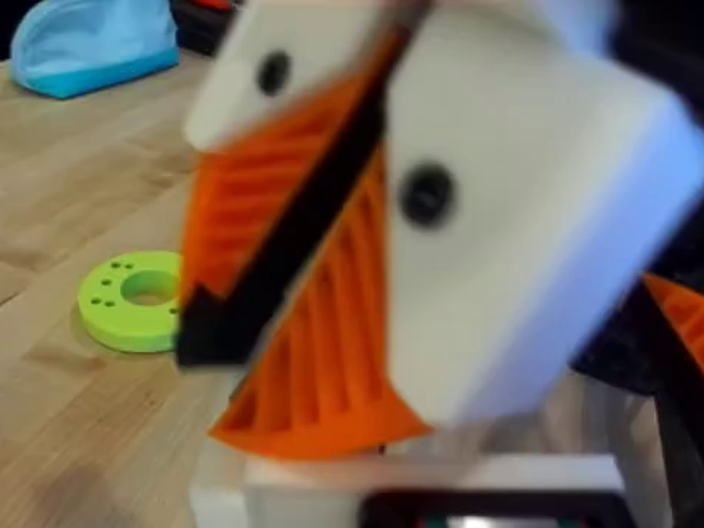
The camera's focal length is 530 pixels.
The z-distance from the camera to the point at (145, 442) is 0.30 m.
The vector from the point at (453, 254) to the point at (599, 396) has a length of 0.36 m.
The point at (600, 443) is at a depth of 0.35 m.
